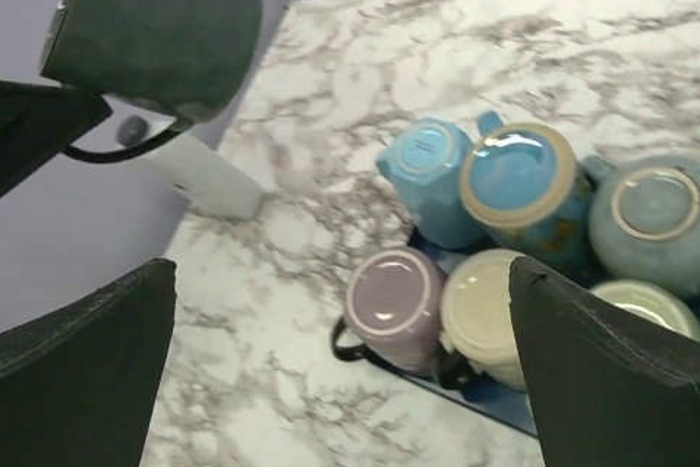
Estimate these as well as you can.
(1) Cutting away the image from the top down, is the lilac mug located at (x=394, y=289) gone before the green mug located at (x=153, y=30)?
Solution: no
(2) With the origin at the green mug located at (x=153, y=30) and x increasing to the right in the image, is the lilac mug located at (x=394, y=289)'s x coordinate negative or positive?
Solution: positive
(3) Using a heat-style depth colormap where near is light and far is dark, would the lilac mug located at (x=394, y=289) or the green mug located at (x=153, y=30) be the lighter patch? Answer the green mug located at (x=153, y=30) or the lilac mug located at (x=394, y=289).
Solution: the green mug
(4) From the camera's view, if the gripper moved a little leftward, would the space between it and the green mug located at (x=153, y=30) get smaller or larger?
Solution: smaller
